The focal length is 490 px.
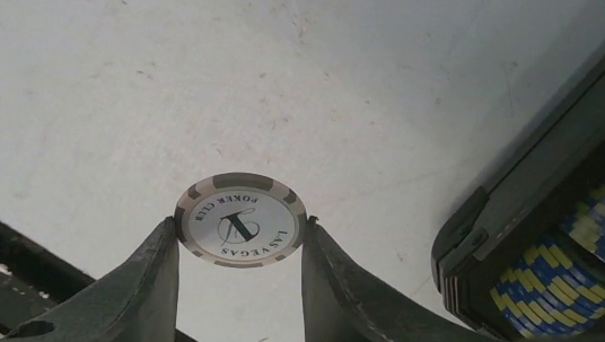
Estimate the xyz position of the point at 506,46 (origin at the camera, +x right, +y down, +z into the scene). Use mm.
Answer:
(95, -58, 240)

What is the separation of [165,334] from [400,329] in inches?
2.14

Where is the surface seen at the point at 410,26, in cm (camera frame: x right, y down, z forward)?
(5.0, -6.9, 23.9)

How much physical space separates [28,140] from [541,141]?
265 mm

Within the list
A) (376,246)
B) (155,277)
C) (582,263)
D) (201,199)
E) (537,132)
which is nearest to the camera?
(155,277)

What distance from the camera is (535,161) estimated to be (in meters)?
0.223

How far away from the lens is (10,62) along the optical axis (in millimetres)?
252

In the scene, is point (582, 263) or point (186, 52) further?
point (186, 52)

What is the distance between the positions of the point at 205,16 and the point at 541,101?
0.168 m

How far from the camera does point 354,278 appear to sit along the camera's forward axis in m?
0.100

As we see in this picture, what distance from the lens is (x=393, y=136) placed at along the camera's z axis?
0.254 m

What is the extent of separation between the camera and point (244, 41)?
244mm

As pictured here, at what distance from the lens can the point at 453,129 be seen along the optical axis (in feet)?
0.826

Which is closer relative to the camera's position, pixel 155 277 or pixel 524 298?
pixel 155 277

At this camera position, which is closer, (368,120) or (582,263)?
(582,263)

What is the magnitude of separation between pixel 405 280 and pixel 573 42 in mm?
142

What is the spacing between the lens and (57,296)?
28.9cm

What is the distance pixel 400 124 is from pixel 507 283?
0.089 m

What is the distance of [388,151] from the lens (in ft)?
0.841

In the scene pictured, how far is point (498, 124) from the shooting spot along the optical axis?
25.0cm

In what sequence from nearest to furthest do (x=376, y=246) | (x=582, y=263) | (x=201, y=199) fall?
(x=201, y=199) → (x=582, y=263) → (x=376, y=246)

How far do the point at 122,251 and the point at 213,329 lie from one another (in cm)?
7.3

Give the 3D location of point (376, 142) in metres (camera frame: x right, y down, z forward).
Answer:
(0.037, -0.014, 0.255)
